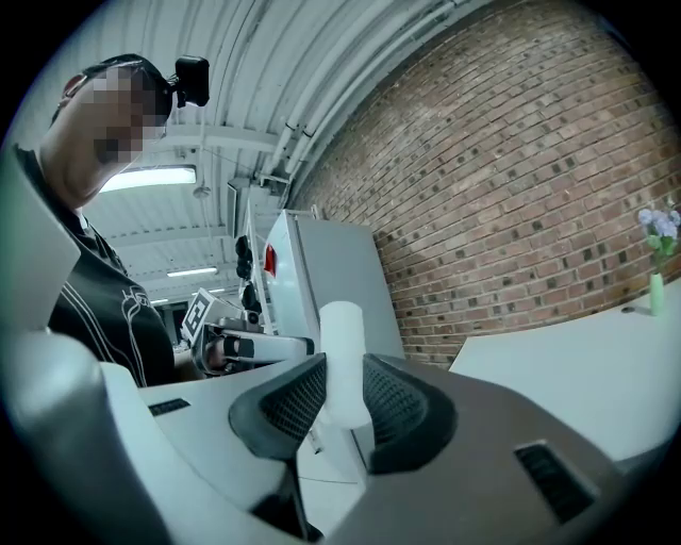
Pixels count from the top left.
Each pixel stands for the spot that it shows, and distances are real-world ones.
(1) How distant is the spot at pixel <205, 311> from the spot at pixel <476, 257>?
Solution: 0.952 m.
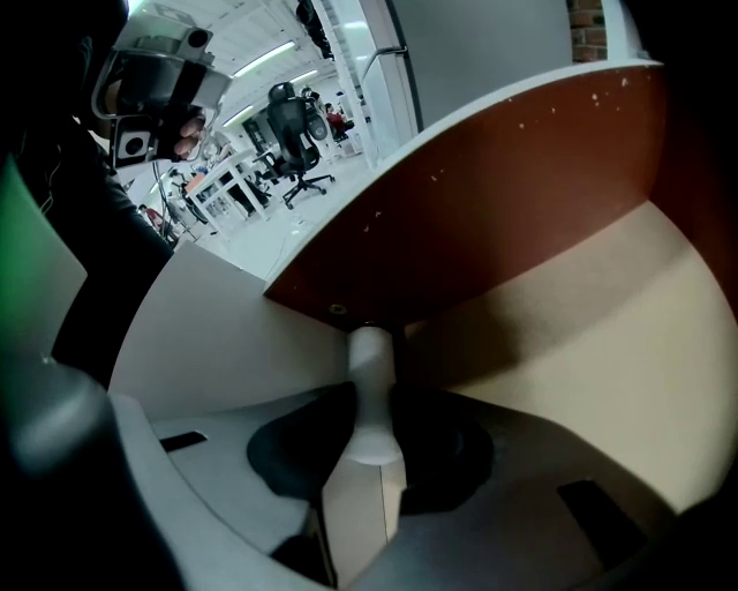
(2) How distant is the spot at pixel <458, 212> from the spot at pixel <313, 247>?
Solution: 0.068 m.
